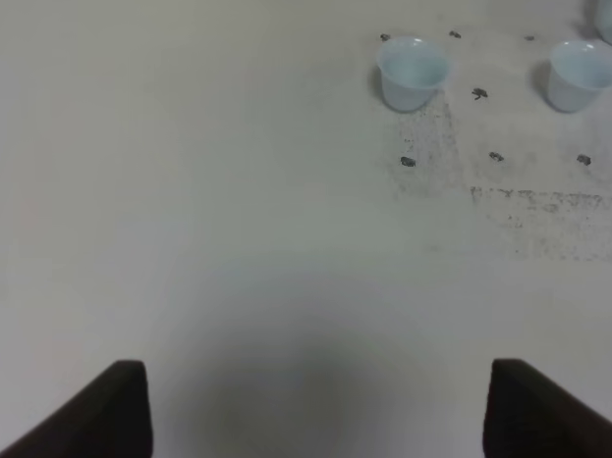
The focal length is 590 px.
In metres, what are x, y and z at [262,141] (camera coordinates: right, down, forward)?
(-0.033, -0.066, 0.452)

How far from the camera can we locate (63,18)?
1.693 ft

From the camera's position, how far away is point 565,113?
0.493m

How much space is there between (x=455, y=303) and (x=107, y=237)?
22.9cm

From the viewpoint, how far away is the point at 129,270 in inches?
14.84

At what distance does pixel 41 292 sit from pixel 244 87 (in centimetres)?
22.3

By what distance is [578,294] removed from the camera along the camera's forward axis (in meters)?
0.394

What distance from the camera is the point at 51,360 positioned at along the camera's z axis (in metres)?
0.339

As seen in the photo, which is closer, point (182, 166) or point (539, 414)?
point (539, 414)

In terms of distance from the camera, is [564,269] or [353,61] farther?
[353,61]

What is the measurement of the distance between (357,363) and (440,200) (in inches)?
5.70

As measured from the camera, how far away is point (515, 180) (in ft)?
1.469

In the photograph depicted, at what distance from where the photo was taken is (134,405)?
98mm

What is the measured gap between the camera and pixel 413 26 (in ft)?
1.784

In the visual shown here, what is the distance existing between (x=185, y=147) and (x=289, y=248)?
0.381 ft

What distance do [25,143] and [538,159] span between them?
0.382m

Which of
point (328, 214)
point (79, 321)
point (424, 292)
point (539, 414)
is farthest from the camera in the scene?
point (328, 214)

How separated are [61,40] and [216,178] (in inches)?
7.71

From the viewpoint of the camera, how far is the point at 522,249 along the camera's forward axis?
412 millimetres

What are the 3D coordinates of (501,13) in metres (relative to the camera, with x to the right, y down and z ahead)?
(0.183, -0.203, 0.565)

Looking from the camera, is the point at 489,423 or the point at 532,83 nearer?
the point at 489,423

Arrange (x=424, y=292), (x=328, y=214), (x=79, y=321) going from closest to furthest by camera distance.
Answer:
(x=79, y=321) < (x=424, y=292) < (x=328, y=214)

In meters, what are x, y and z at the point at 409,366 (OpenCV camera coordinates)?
(0.061, 0.082, 0.354)
